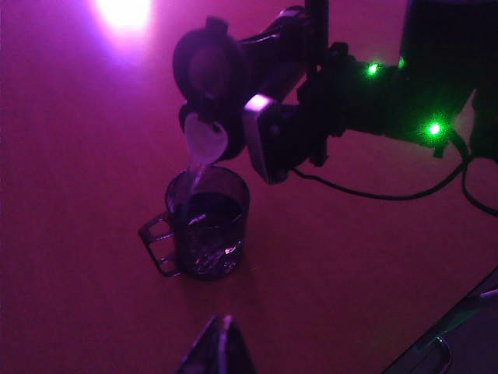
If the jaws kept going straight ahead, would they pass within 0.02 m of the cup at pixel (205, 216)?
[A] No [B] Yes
[A]
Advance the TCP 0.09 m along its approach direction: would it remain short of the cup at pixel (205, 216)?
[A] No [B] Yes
[B]
